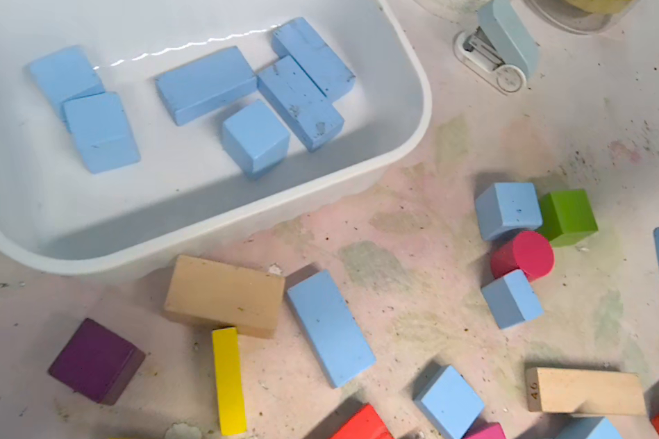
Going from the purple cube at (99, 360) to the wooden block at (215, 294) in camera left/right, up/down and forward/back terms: 0.051 m to the right, 0.027 m up and 0.021 m forward.
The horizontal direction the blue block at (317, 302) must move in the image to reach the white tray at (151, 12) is left.
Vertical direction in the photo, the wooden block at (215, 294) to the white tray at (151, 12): up.
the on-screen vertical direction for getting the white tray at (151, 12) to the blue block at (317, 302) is down
